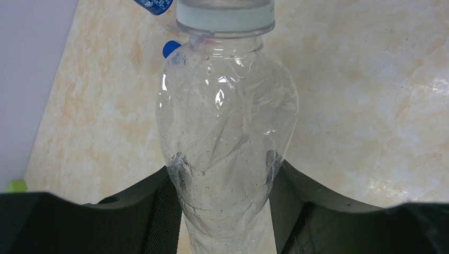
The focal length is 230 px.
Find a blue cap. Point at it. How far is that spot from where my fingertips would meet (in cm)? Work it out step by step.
Where the fingertips would meet: pixel (228, 156), depth ~ 14.9 cm
Blue cap: pixel (172, 45), depth ~ 34.0 cm
Forward = object depth - fingertip depth = 34.0 - 14.9 = 19.1 cm
Right of the fingertips ~ -8.3 cm
Down from the fingertips ~ -14.1 cm
Straight-line distance = sqrt(forward**2 + right**2 + down**2) = sqrt(19.1**2 + (-8.3)**2 + (-14.1)**2) = 25.1 cm
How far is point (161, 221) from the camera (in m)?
0.08
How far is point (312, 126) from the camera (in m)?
0.24
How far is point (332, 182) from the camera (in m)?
0.23
